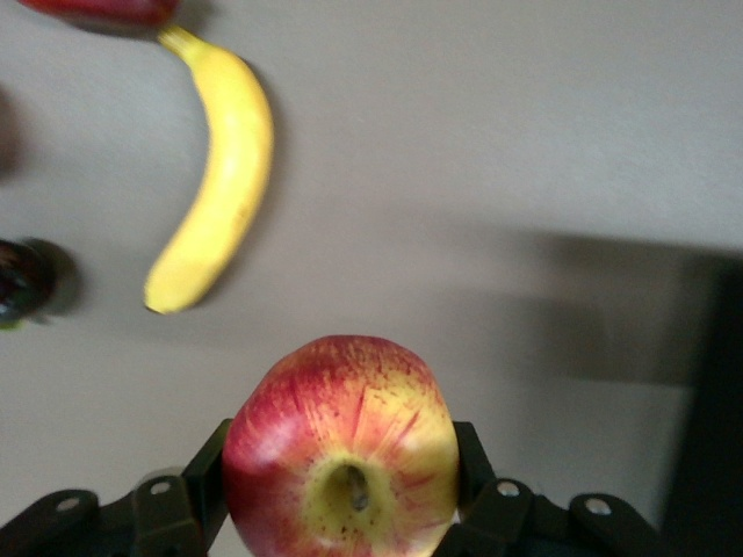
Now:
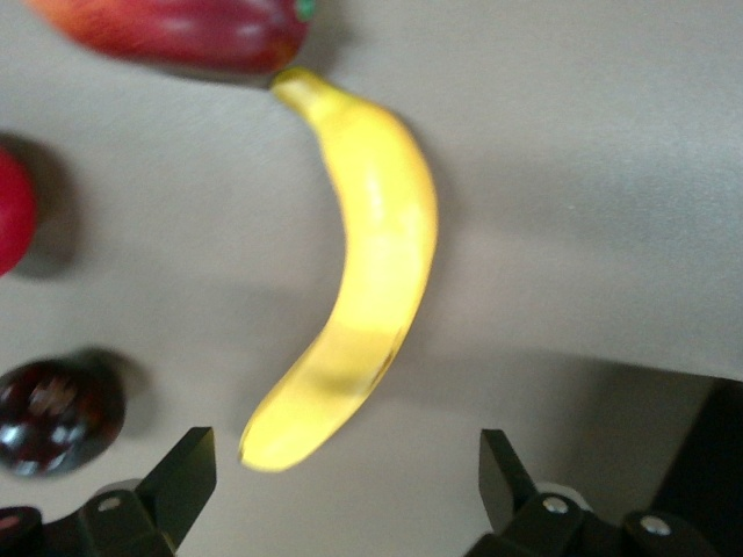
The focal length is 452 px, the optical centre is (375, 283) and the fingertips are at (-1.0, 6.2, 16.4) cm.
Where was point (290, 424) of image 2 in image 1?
[177, 271]
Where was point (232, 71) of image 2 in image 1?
[128, 21]
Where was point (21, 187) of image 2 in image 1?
out of view
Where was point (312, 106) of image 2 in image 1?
[185, 49]
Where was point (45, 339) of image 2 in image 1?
out of view
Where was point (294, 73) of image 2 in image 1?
[173, 28]
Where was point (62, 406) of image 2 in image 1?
[7, 265]
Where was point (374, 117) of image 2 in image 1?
[225, 56]
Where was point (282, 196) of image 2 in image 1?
[171, 117]
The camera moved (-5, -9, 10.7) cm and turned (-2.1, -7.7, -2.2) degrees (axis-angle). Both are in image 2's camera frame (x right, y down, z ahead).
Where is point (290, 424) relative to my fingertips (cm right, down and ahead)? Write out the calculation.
In image 1: (177, 271)
Lens distortion: small
With the camera's turn undone = (177, 271) rotated by (2.1, 7.7, 2.2) degrees = (246, 249)
Disparity in y = 249 - 424 = -175 px
Pixels from centre = 249 - 283 = -34 px
Depth = (focal length * move down - pixels from centre * move ahead) / disparity = (452 * (-9) - (-34) * 10.7) / (-175) = (-4068 - (-363.8)) / (-175) = -3704.2 / (-175) = 21.2 cm
Right of the camera = (x - centre x) * depth / focal length = (290 - 375) * 21.2 / 452 = -4.0 cm
Down from the camera = (y - centre y) * depth / focal length = (424 - 283) * 21.2 / 452 = 6.6 cm
Offset = (right, down, depth) - fingertips = (-4.0, 6.6, 21.2) - (-1.0, 6.2, 16.4) = (-3.0, 0.4, 4.8) cm
Between the fingers? no
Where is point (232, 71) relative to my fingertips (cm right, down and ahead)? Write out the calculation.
In image 1: (128, 21)
Lens distortion: small
With the camera's turn undone = (128, 21) rotated by (2.1, 7.7, 2.2) degrees = (207, 7)
Disparity in y = 7 - 71 = -64 px
Pixels from centre = 7 - 283 = -276 px
Depth = (focal length * move down - pixels from centre * move ahead) / disparity = (452 * (-9) - (-276) * 10.7) / (-64) = (-4068 - (-2953.2)) / (-64) = -1114.8 / (-64) = 17.4 cm
Right of the camera = (x - centre x) * depth / focal length = (232 - 375) * 17.4 / 452 = -5.5 cm
Down from the camera = (y - centre y) * depth / focal length = (71 - 283) * 17.4 / 452 = -8.2 cm
Offset = (right, down, depth) - fingertips = (-5.5, -8.2, 17.4) - (-1.0, 6.2, 16.4) = (-4.5, -14.4, 1.0) cm
Between the fingers? no
